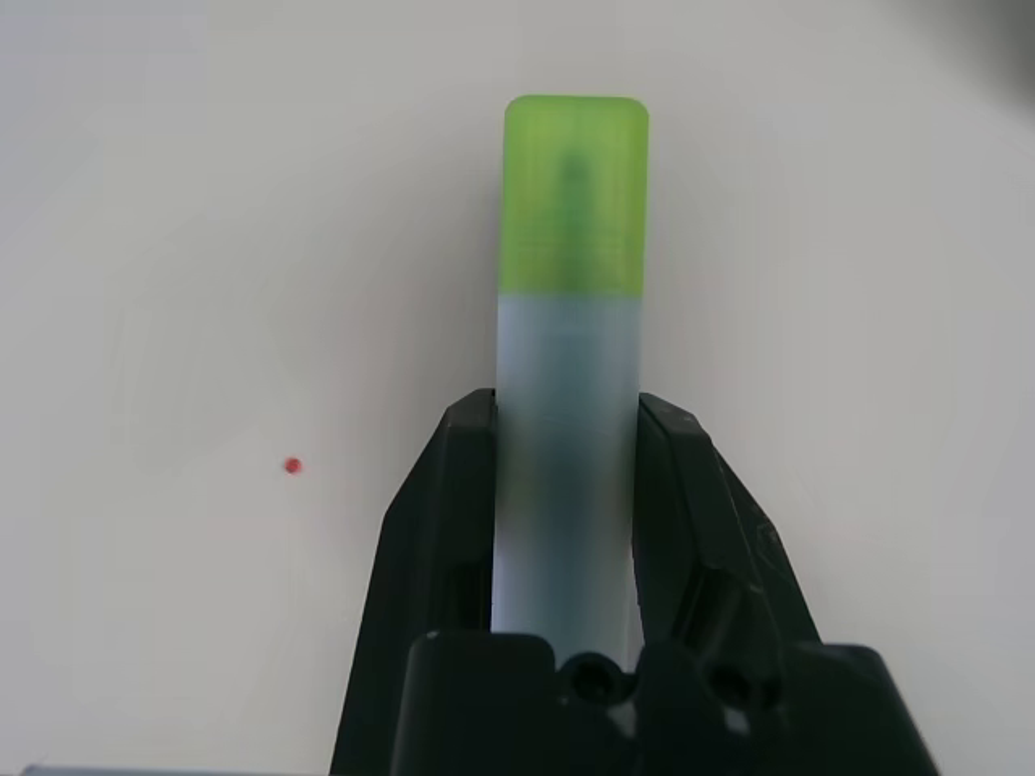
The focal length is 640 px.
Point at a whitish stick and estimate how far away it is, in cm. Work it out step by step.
Location: (568, 390)
Edges: (497, 376), (638, 382)
Size in the image = sqrt((638 - 497)^2 + (382 - 376)^2) = 141 px
Real size ≈ 2.4 cm
Depth = focal length * real size / size in the image = 640 * 2.4 / 141 = 10.9 cm
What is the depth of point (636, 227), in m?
0.106
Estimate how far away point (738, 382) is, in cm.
14.8
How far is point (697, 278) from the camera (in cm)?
15.1
